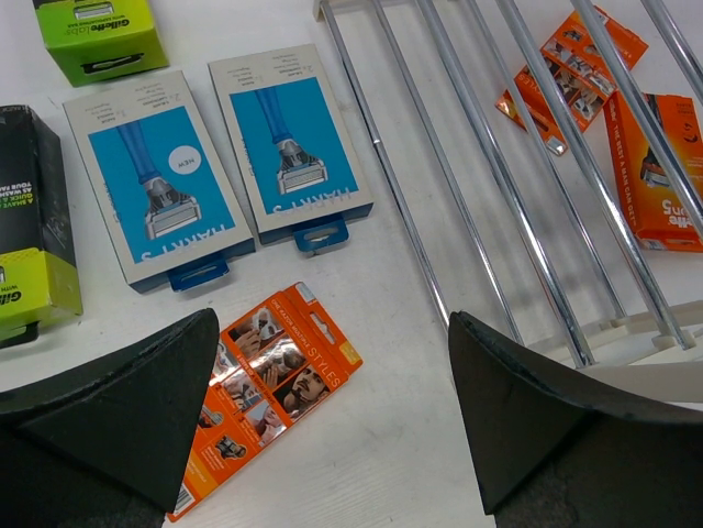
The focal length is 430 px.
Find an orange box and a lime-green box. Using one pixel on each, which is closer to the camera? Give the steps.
Orange box: at (655, 213), depth ≈ 45.8 cm
Lime-green box: at (99, 41), depth ≈ 39.4 cm
Depths: 39.4 < 45.8
Closer to the camera: lime-green box
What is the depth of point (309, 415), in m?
0.380
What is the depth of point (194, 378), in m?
0.126
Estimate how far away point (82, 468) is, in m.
0.074
